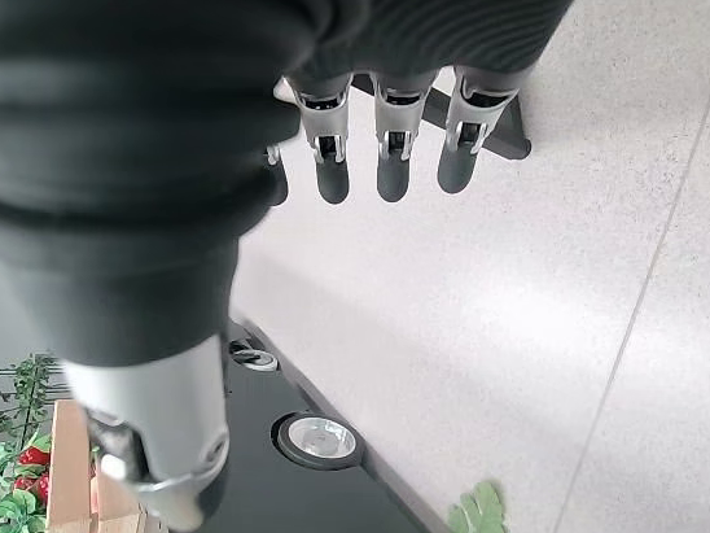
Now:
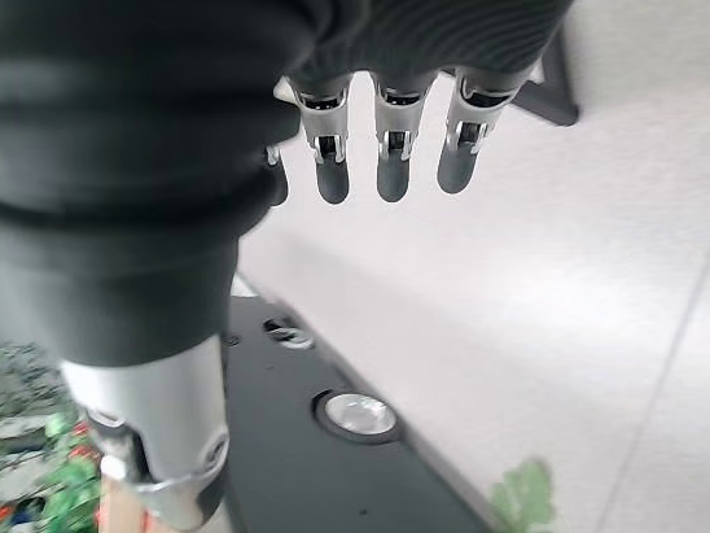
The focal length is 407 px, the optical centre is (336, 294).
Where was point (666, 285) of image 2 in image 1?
[607, 311]
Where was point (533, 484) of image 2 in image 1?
[488, 506]
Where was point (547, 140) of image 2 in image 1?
[500, 172]
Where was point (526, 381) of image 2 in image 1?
[482, 403]
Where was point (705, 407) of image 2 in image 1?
[644, 428]
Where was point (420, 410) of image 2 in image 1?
[382, 432]
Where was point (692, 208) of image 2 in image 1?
[629, 239]
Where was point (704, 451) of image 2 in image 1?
[644, 471]
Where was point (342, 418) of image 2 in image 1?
[304, 442]
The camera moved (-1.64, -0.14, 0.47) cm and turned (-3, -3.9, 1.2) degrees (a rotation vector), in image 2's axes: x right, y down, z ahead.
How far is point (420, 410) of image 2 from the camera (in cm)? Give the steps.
In image 1: (382, 432)
Lens distortion: small
Without the rotation = (382, 432) rotated by (3, 3.9, -1.2) degrees = (412, 409)
Shift in x = 412 - 420 = -8 px, too small to triangulate
Depth by eye ≈ 83.5 cm
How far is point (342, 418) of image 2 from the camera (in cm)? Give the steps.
In image 1: (304, 442)
Lens distortion: small
Without the rotation = (304, 442) rotated by (3, 3.9, -1.2) degrees = (335, 418)
Shift in x = 335 - 342 = -7 px, too small to triangulate
Depth by eye ≈ 85.1 cm
